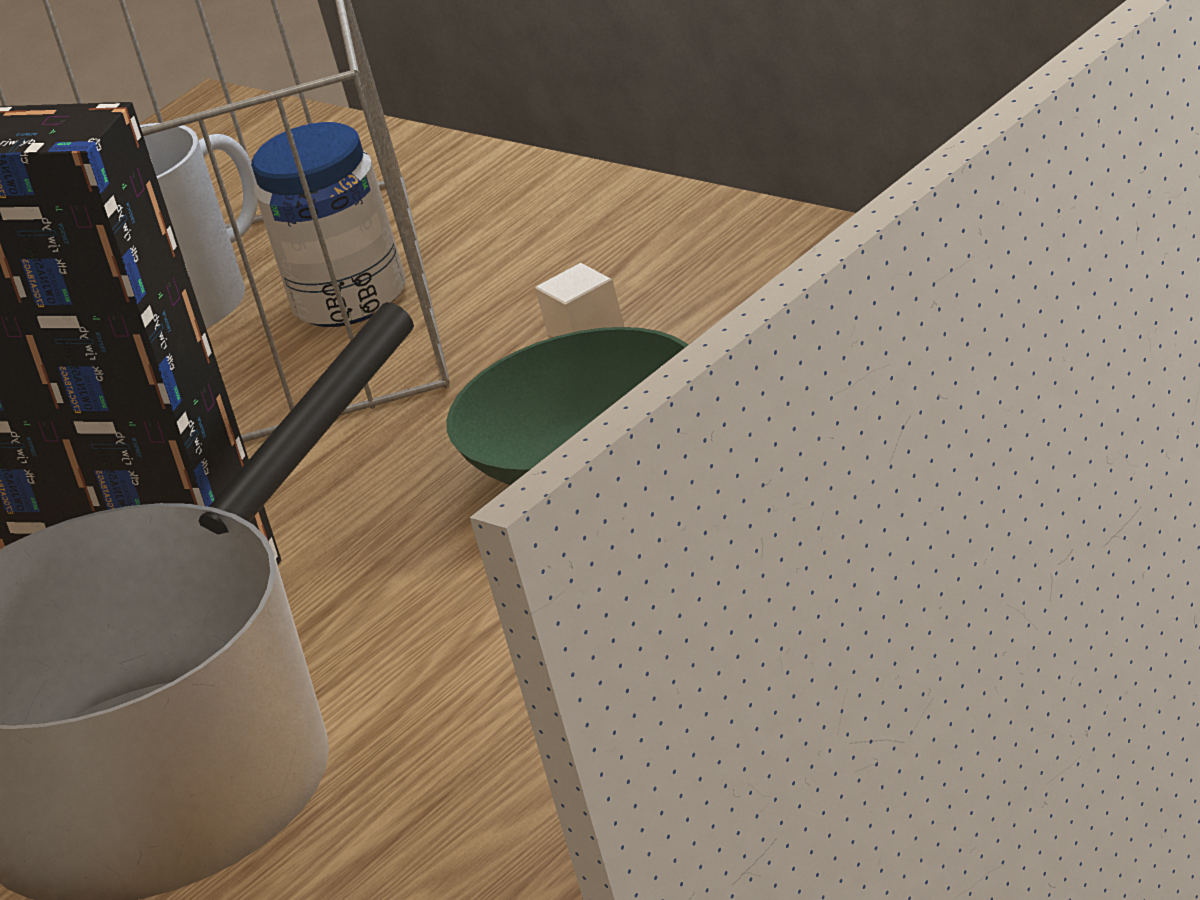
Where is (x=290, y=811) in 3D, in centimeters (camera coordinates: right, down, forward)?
(-15.9, 18.6, 212.8)

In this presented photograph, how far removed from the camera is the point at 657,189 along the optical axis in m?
2.635

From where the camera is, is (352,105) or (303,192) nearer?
(303,192)

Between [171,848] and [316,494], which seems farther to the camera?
[316,494]

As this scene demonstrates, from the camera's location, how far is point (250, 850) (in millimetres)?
2113

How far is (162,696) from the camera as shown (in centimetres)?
204.9

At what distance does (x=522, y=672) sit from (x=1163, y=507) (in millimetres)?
411

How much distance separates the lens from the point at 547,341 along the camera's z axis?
95.07 inches

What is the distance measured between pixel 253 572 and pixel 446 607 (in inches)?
5.18

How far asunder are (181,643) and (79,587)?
6.5 cm

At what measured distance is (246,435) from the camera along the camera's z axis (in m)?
2.477

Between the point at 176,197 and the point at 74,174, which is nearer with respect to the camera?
the point at 74,174

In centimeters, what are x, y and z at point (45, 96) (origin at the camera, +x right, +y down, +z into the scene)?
(-62.9, -40.1, 468.5)

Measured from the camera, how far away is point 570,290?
8.116ft

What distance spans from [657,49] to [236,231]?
48.0cm

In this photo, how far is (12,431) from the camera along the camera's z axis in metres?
2.297

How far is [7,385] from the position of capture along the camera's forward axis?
227.9 cm

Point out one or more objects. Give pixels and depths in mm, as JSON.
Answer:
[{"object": "jar", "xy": [339, 220], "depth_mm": 2536}]
